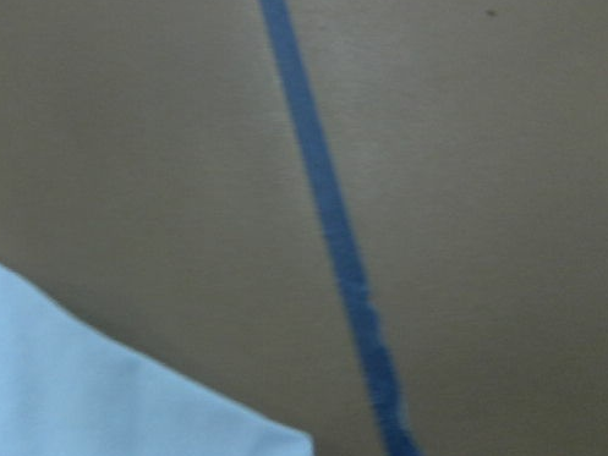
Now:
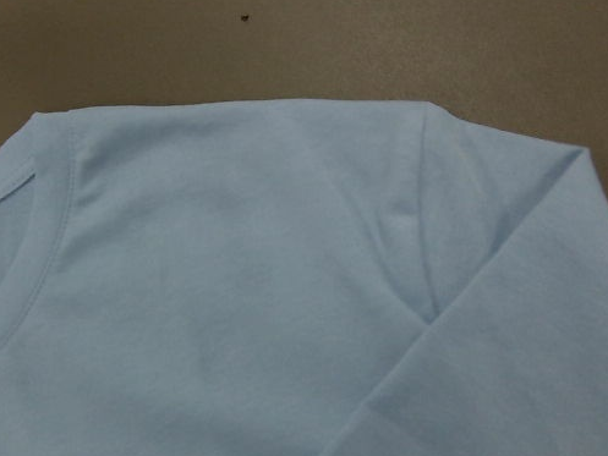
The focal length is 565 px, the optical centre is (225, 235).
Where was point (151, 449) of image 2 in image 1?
out of view
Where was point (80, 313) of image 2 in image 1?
out of view
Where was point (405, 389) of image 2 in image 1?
out of view
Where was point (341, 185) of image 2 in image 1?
out of view
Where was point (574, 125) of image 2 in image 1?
[19, 240]
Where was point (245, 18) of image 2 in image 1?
out of view
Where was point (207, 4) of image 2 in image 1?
out of view
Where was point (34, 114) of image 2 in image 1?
out of view
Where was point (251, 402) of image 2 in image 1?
out of view
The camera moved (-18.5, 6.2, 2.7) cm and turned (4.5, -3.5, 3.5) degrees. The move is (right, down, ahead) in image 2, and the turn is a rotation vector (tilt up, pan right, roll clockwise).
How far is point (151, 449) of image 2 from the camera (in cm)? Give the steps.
Same point in image 1: out of view, so can't triangulate
Depth by eye ≈ 19.5 cm
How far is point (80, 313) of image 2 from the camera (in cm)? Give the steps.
Same point in image 1: out of view, so can't triangulate
Depth by eye ≈ 21.9 cm
